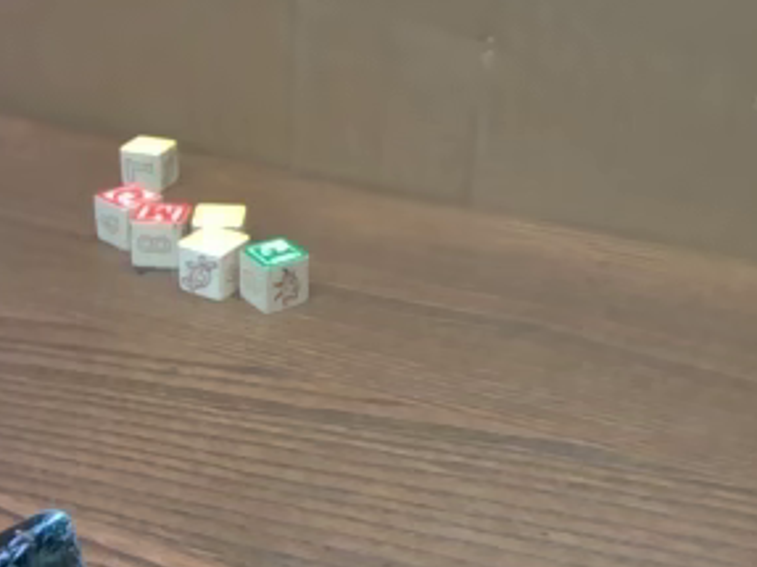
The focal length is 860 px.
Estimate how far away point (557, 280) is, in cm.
55.7
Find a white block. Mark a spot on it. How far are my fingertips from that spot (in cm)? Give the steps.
Where the fingertips would meet: at (489, 561), depth ≈ 9.5 cm
White block: at (272, 259), depth ≈ 47.7 cm
Forward = object depth - fingertip depth = 47.7 - 9.5 = 38.2 cm
Right of the fingertips ≈ -12.1 cm
Down from the fingertips ≈ -2.8 cm
Distance = sqrt(forward^2 + right^2 + down^2) = sqrt(38.2^2 + (-12.1)^2 + (-2.8)^2) = 40.2 cm
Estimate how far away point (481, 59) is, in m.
0.609
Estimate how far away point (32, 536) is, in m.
0.086
